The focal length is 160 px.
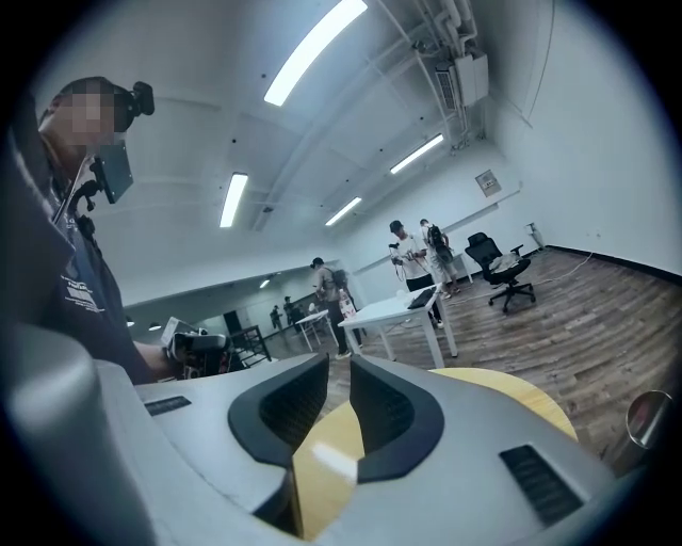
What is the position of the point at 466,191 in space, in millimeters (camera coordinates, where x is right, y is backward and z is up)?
(3510, -3498, 2260)

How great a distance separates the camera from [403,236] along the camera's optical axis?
94.03 inches

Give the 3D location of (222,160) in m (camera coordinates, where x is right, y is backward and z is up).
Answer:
(-2.165, -2.230, 2.086)

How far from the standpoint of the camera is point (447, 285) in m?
3.776

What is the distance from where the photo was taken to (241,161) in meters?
2.452

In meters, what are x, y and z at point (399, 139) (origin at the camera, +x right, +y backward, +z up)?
(1.391, -2.987, 3.115)

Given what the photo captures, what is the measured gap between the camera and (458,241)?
3.955 meters

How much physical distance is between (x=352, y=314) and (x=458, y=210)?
4459 millimetres

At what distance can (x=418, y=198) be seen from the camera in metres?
4.418

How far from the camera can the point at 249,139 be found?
2.104m

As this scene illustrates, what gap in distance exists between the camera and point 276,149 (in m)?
2.533

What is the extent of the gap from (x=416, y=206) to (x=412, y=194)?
389mm

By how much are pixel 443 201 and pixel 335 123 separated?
3.621 metres

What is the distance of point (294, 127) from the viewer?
2.163 meters

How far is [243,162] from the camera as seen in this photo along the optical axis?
98.34 inches
